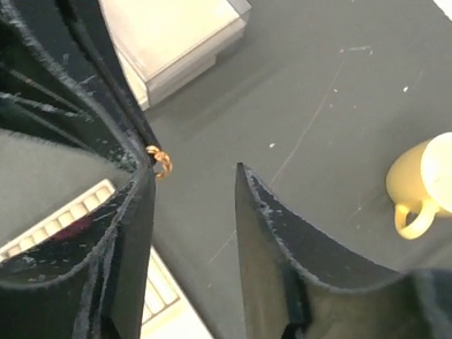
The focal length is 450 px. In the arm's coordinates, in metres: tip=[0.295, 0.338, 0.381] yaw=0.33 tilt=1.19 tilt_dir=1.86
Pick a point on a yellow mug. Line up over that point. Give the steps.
Yellow mug: pixel (445, 176)
Spot straight below the gripper: (169, 236)
Gap right in the image: about 0.264 m
Gap up in the image: about 0.050 m
Image right, in the arm's axes = (cos(yaw), sin(yaw)) = (cos(0.33), sin(0.33)) = (0.946, 0.324)
Image up, in the arm's axes = (-sin(yaw), cos(yaw)) = (-0.324, 0.946)
Move = gap right * image right + gap up * image up = 0.264 * (0.946, 0.324) + 0.050 * (-0.324, 0.946) = (0.234, 0.133) m
Goal = tip + move = (0.295, 0.338) + (0.234, 0.133) = (0.529, 0.471) m
Distance to move = sqrt(0.234^2 + 0.133^2) = 0.269 m
Lined up before moving (within 0.02 m)? 0.269 >= 0.02, so no
